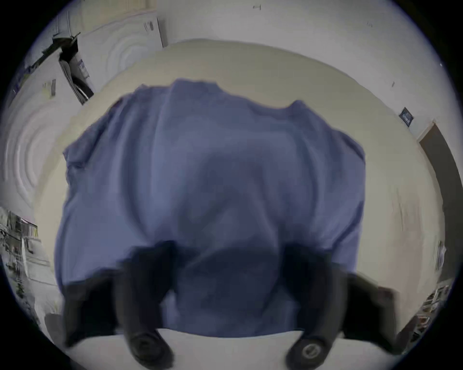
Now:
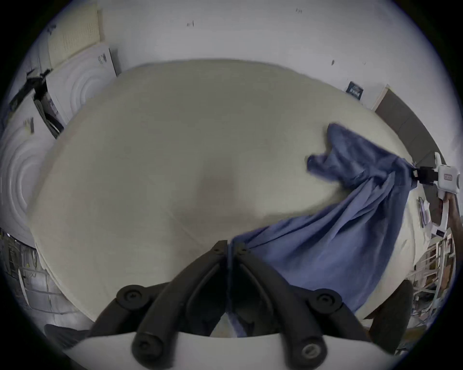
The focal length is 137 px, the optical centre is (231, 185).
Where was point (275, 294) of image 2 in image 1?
on the gripper
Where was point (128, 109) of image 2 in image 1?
[205, 74]
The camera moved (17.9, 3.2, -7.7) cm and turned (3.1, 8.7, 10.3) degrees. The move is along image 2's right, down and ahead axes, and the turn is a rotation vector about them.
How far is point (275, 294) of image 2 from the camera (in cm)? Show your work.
Match in image 1: it moves with the camera, so can't triangulate
Estimated depth ≈ 4.9 cm
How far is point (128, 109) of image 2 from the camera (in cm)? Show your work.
Match in image 1: (205, 74)
Lens distortion: too large to triangulate
Estimated depth ≈ 27.6 cm
